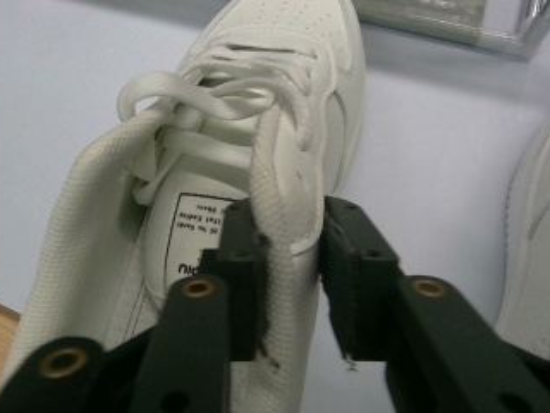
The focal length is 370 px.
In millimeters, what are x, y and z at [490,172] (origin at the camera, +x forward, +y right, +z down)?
(206, 116, -18)

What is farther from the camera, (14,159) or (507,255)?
(14,159)

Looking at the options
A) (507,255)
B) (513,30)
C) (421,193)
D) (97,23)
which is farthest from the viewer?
(97,23)

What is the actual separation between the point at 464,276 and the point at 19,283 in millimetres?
223

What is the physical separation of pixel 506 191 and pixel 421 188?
43 mm

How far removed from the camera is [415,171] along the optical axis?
208mm

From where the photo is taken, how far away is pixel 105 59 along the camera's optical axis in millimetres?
258

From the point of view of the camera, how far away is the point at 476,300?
0.176 meters

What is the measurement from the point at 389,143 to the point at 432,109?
0.123 feet

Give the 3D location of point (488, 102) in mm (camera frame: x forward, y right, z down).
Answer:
(227, 127, -62)

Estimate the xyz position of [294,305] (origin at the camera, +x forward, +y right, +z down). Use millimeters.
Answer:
(85, 4, 22)

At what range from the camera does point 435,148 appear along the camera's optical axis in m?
0.214

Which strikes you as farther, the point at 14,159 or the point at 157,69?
the point at 157,69

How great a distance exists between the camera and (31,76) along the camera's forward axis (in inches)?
9.98

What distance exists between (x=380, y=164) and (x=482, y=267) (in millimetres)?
72

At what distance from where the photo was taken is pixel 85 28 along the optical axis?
27.4 centimetres

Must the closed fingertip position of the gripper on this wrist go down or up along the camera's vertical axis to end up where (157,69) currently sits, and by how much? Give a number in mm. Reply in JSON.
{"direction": "up", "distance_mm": 100}

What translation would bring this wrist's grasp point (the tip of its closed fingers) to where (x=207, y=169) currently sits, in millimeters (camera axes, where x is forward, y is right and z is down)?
(23, -28, -20)

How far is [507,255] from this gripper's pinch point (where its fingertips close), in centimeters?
12.3

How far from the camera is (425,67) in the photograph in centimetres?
24.2

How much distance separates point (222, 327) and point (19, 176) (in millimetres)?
217

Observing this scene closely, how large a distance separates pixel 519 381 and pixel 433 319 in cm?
1.4

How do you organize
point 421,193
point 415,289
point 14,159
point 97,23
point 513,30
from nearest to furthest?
1. point 415,289
2. point 421,193
3. point 14,159
4. point 513,30
5. point 97,23

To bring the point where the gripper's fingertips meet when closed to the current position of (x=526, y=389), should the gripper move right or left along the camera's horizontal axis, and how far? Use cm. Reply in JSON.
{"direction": "right", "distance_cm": 2.9}

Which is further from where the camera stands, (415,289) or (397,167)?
(397,167)

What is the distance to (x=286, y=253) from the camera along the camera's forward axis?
0.086 metres

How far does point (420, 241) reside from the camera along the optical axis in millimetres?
190
